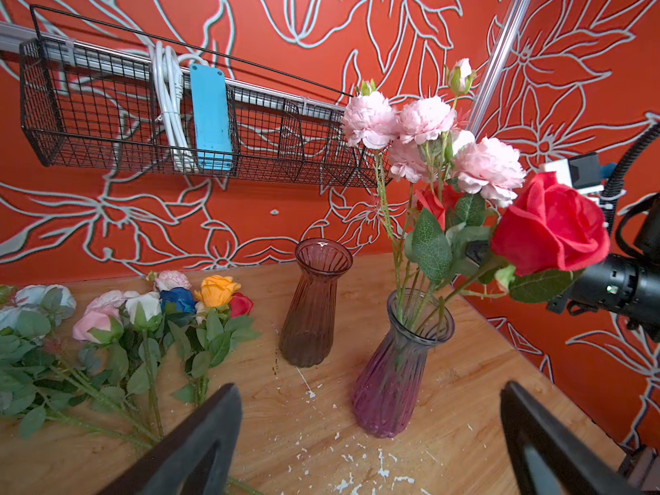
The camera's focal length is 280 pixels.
> If x runs from the photo's left edge rightward, is the red rose at (551, 223)'s x minus the empty brown vase's x negative?
a. yes b. no
b. no
> If you had to nudge the red rose at (551, 223) out of the gripper's reach, which direction, right or left, in the camera frame would you nudge it?
a. left b. right
b. right
> If a radar at the camera scanned the scene, which of the red rose at (551, 223) or the empty brown vase would give the longer echo delay?
a. the empty brown vase b. the red rose
a. the empty brown vase
> If this image loads line by line from the bottom up, which of the red rose at (551, 223) or the empty brown vase appears on screen first?
a. the empty brown vase b. the red rose
a. the empty brown vase
> If the lens is focused on the red rose at (551, 223), should I tell the photographer to turn the focus farther or nearer to sharpen the empty brown vase?
a. nearer b. farther
b. farther
